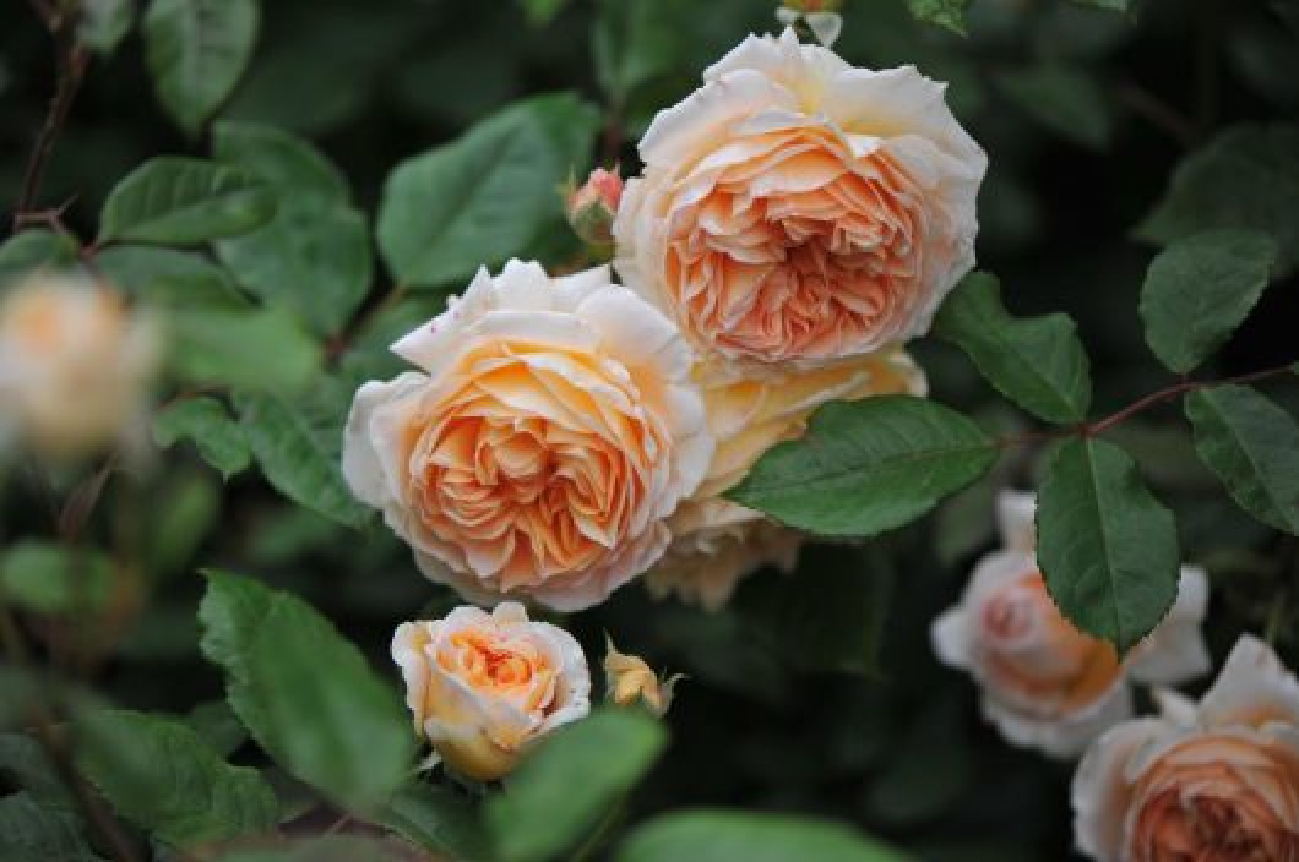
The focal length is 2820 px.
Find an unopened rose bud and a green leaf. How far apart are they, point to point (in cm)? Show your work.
Unopened rose bud: pixel (594, 206), depth ≈ 69.4 cm
Green leaf: pixel (868, 466), depth ≈ 67.8 cm
Gap across the image ≈ 9.2 cm
Depth gap = 69.4 - 67.8 = 1.6 cm
Total distance = √(gap across the image² + depth gap²) = √(9.2² + 1.6²) = 9.3 cm
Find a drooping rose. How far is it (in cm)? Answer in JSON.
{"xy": [535, 439], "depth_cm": 67.2}
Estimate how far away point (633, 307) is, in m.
0.668
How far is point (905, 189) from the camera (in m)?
0.673
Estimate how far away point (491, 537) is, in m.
0.679
